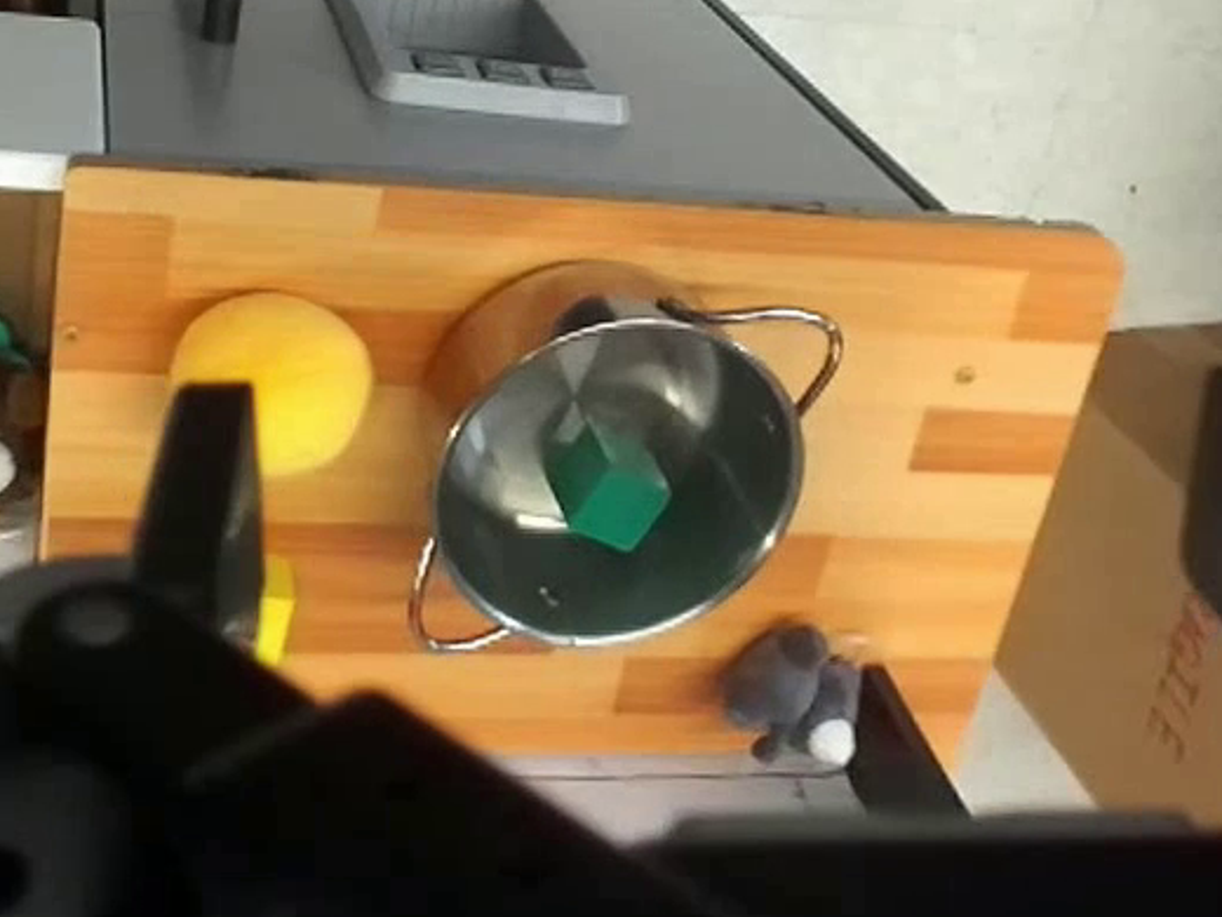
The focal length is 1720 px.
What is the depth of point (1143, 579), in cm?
120.3
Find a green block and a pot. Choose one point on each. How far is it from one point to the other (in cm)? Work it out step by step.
Green block: at (607, 483), depth ≈ 61.6 cm
Pot: at (586, 353), depth ≈ 62.8 cm
Gap in the image plane ≈ 4.6 cm
Depth gap = 62.8 - 61.6 = 1.2 cm
Straight-line distance = sqrt(gap in the image plane^2 + depth gap^2) = sqrt(4.6^2 + 1.2^2) = 4.8 cm
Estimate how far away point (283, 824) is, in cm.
8.7
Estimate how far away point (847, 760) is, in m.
0.68
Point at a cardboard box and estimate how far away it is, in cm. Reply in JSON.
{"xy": [1129, 671], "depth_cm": 122.2}
